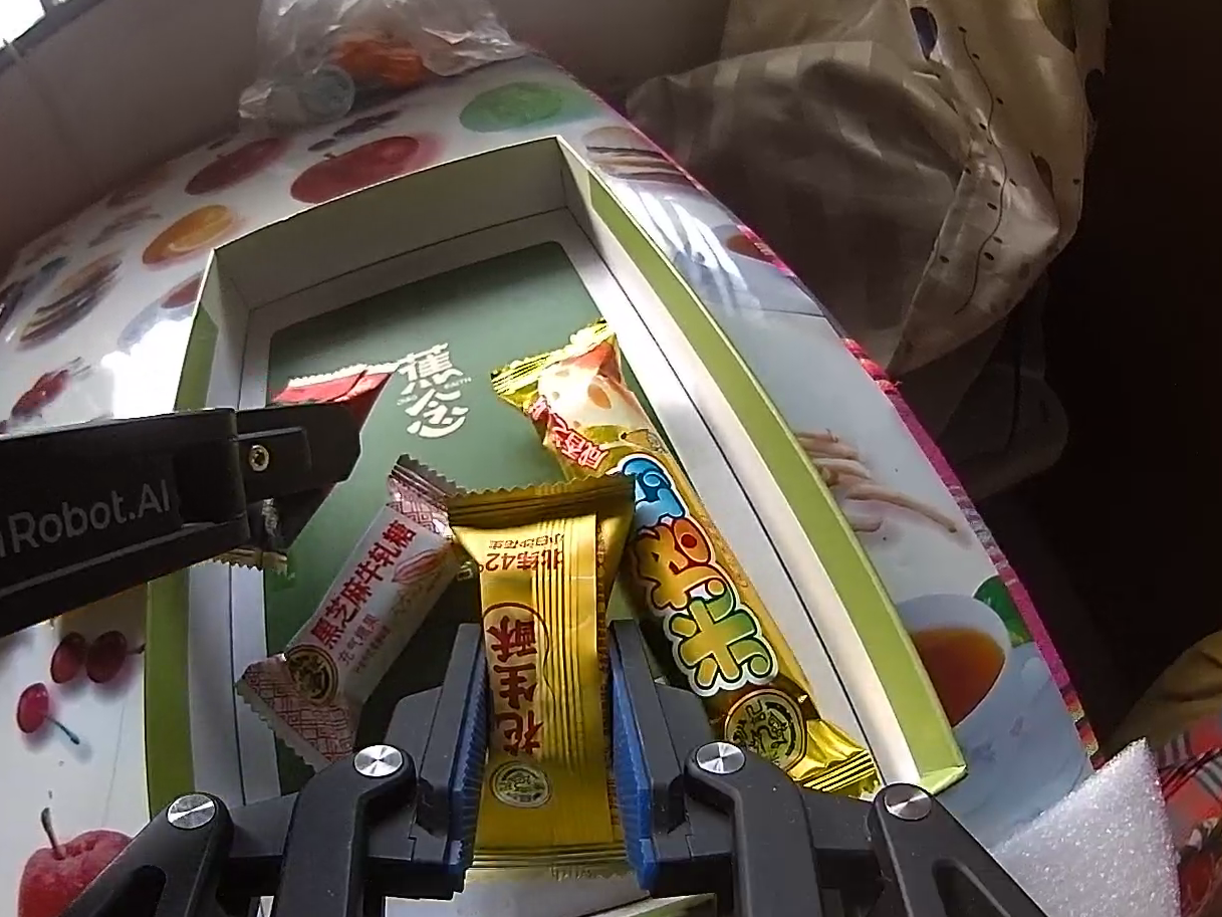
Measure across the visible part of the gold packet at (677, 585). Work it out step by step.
Real span ≈ 2.1 cm
Edges: (641, 608), (731, 553)
Apparent span = sqrt((731 - 641)^2 + (608 - 553)^2) = 105 px
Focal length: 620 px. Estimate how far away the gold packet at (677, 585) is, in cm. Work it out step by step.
Depth = focal length * real span / apparent span = 620 * 2.1 / 105 = 12.4 cm
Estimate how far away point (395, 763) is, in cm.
7.6
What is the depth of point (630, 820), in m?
0.077
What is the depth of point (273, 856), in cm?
6.2
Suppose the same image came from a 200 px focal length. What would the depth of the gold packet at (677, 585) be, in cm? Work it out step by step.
Depth = focal length * real span / apparent span = 200 * 2.1 / 105 = 4.0 cm
